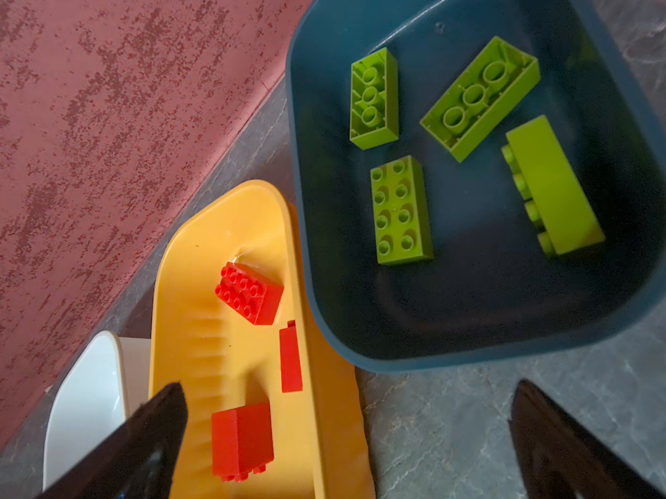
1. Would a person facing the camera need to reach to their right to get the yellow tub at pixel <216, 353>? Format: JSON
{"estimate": "yes"}
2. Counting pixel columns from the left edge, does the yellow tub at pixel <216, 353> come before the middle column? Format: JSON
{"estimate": "yes"}
